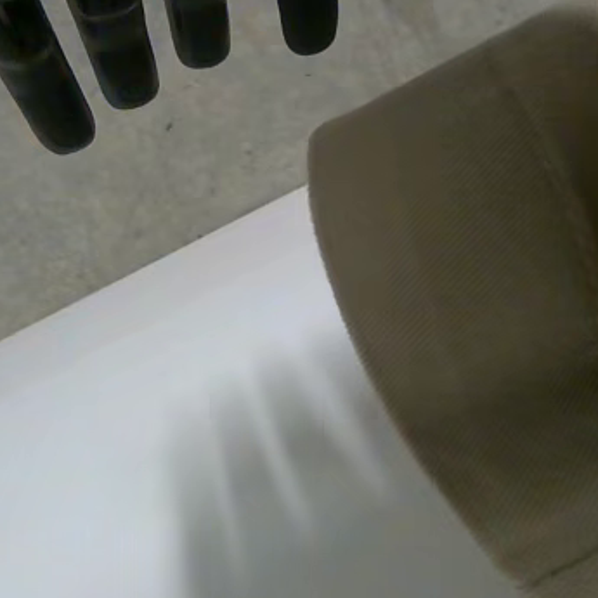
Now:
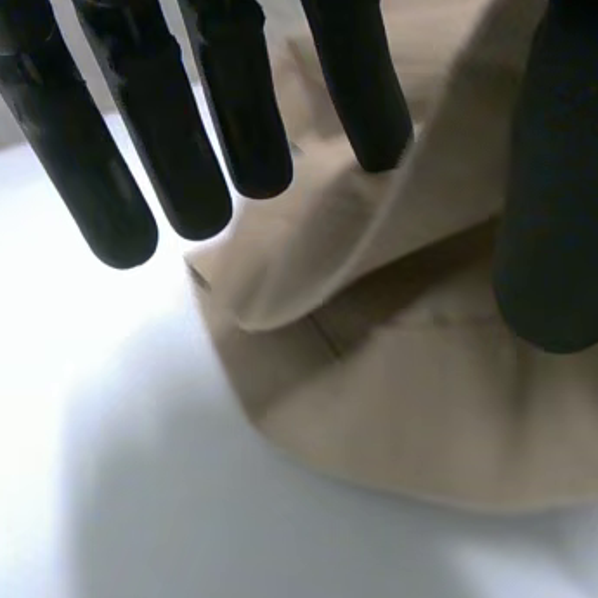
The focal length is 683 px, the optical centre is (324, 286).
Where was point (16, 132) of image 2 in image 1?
[105, 272]
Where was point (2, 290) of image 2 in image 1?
[120, 490]
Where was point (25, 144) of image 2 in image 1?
[115, 283]
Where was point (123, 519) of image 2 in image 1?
out of view
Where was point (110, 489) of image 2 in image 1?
out of view
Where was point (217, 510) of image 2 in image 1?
out of view
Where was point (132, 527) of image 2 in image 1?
out of view
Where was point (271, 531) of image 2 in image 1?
out of view
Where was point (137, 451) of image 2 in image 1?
out of view
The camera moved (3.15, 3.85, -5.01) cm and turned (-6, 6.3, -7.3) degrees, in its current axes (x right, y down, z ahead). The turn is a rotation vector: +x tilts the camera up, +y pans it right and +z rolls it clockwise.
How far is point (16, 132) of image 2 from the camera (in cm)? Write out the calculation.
Same point in image 1: (105, 272)
Lens distortion: small
With the camera's turn undone = (105, 272) rotated by (6, -6.3, 7.3) degrees = (25, 164)
Shift in y = 164 - 132 = 32 px
Pixels from centre = 164 - 286 = -122 px
Depth = (focal length * move down - pixels from centre * move ahead) / shift = (683 * 3.85 - (-122) * (-5.01)) / 32 = (2629.55 - 611.22) / 32 = 2018.33 / 32 = 63.1 cm
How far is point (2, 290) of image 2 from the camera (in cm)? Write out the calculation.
Same point in image 1: (120, 490)
Lens distortion: small
With the camera's turn undone = (120, 490) rotated by (6, -6.3, 7.3) degrees = (21, 389)
Shift in y = 389 - 290 = 99 px
Pixels from centre = 389 - 286 = 103 px
Depth = (focal length * move down - pixels from centre * move ahead) / shift = (683 * 3.85 - 103 * (-5.01)) / 99 = (2629.55 - (-516.03)) / 99 = 3145.58 / 99 = 31.8 cm
